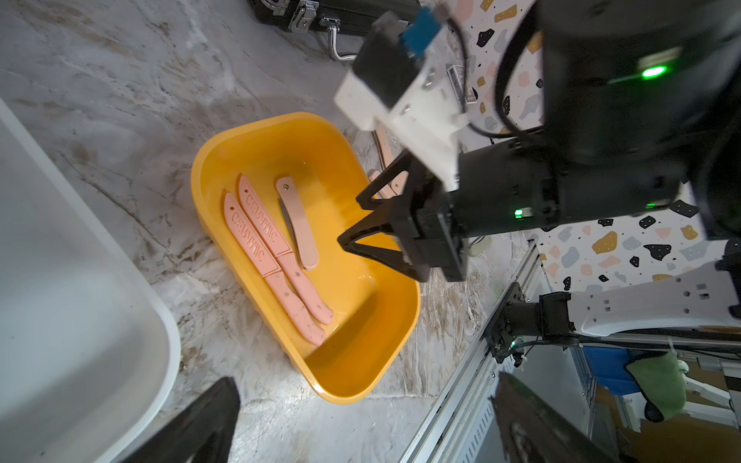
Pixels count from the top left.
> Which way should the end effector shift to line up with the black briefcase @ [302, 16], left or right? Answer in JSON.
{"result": "left"}
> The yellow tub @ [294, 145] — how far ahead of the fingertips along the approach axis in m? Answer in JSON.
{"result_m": 0.23}
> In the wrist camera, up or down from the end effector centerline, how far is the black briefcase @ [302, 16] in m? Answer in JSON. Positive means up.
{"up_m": 0.17}
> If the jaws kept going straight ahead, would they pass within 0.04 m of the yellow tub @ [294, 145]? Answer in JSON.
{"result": false}
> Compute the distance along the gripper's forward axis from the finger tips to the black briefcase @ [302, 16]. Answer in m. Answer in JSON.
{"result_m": 0.33}
